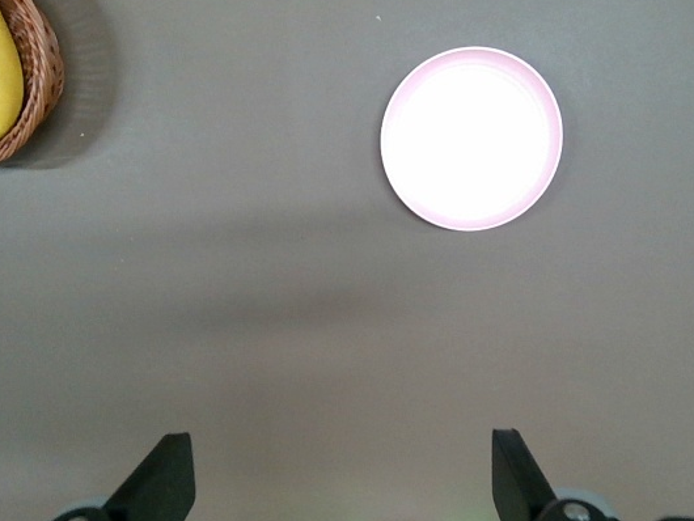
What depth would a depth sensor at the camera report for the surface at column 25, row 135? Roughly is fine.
554 millimeters.
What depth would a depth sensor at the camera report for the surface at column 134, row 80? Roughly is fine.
593 millimeters.
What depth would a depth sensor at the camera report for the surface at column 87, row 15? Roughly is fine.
582 millimeters.
